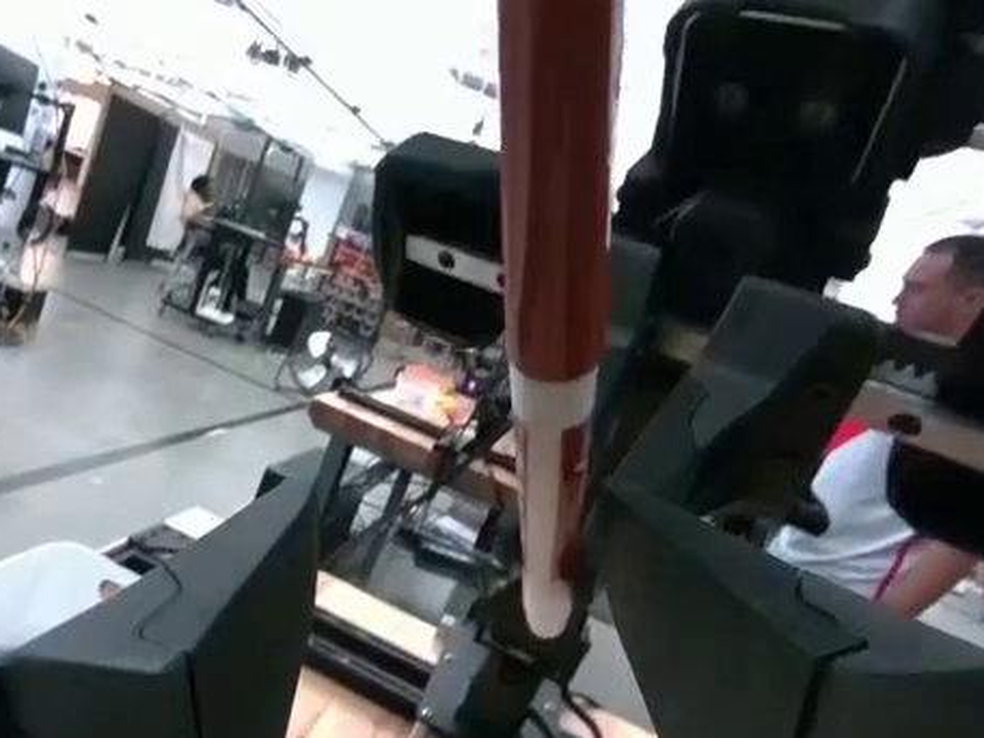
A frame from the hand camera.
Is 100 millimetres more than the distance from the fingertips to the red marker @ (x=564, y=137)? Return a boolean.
True
